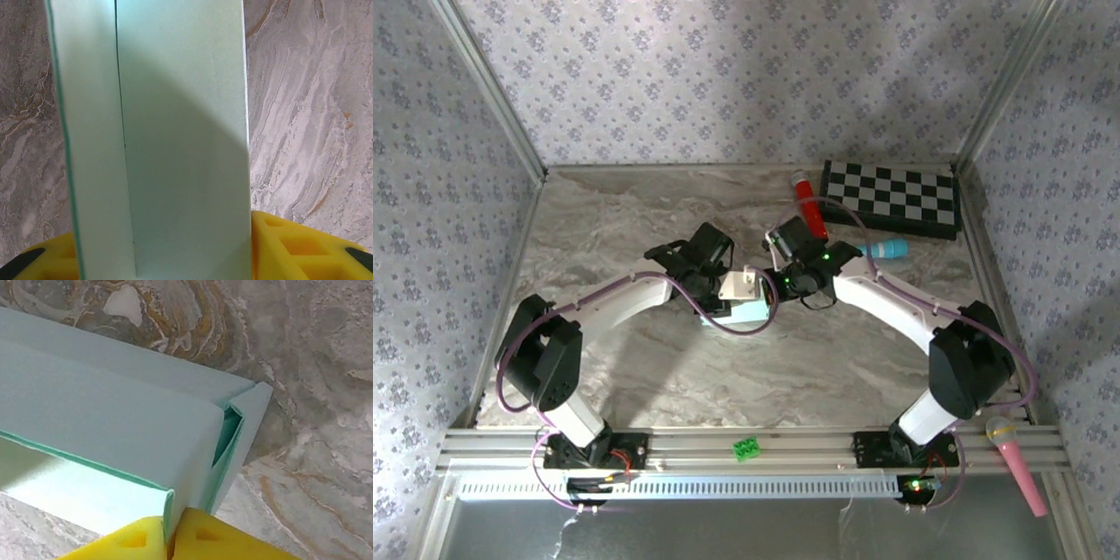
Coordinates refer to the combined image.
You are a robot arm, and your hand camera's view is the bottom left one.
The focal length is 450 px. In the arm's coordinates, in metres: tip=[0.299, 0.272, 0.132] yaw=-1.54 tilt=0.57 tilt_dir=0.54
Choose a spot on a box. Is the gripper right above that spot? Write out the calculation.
Box: at (50, 405)
Going straight down, the gripper lands at: (243, 458)
Error right in the image ≈ -0.024 m
Error up in the image ≈ 0.029 m
Image right, in the arm's axes = (cos(yaw), sin(yaw)) = (cos(-1.54), sin(-1.54)) = (0.031, -1.000)
Image up, in the arm's axes = (-sin(yaw), cos(yaw)) = (1.000, 0.031)
Move = error right × image right + error up × image up = -0.024 × (0.031, -1.000) + 0.029 × (1.000, 0.031) = (0.028, 0.025) m
Target = tip + move = (0.299, 0.272) + (0.028, 0.025) = (0.327, 0.297) m
Length of the move = √(0.028² + 0.025²) = 0.038 m
Lined up (within 0.02 m)? 0.038 ≥ 0.02, so no
